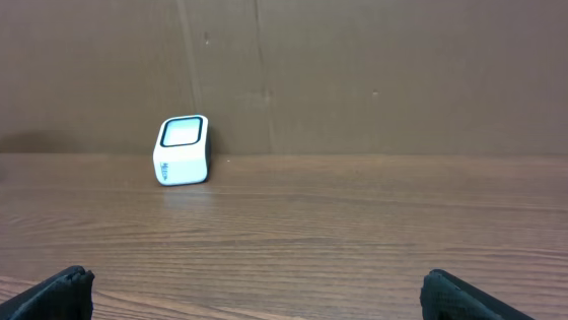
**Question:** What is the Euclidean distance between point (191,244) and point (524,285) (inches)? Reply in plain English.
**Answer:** The real-world distance between point (191,244) and point (524,285) is approximately 14.1 in.

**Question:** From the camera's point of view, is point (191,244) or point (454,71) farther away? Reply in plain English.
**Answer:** Out of point (454,71) and point (191,244), the one further from the camera is point (454,71).

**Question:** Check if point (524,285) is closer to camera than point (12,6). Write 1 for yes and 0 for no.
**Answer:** 1

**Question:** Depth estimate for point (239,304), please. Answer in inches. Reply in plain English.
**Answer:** Point (239,304) sits 12.6 in from the camera.

